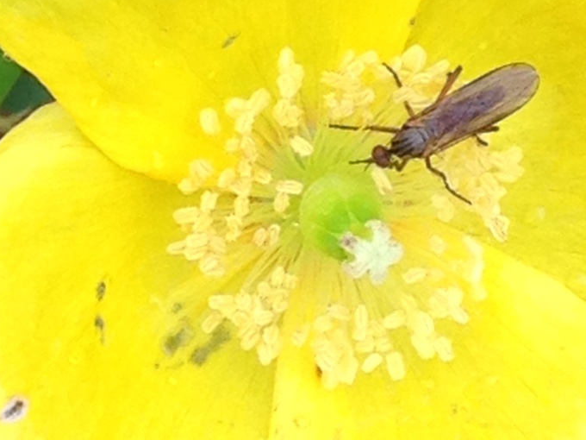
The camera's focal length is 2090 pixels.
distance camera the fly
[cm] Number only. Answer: 11.2
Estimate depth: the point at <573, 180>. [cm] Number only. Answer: 12.0
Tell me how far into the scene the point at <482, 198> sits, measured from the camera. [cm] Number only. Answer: 11.7
